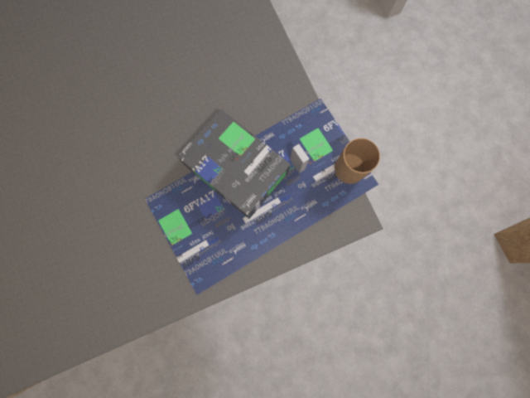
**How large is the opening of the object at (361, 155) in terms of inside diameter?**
approximately 6.8 cm

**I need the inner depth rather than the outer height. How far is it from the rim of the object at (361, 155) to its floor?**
approximately 9.6 cm

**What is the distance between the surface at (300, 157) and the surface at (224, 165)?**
approximately 15.3 cm

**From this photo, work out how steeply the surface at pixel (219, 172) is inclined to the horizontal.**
approximately 0°

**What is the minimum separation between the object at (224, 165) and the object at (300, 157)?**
approximately 1.9 cm

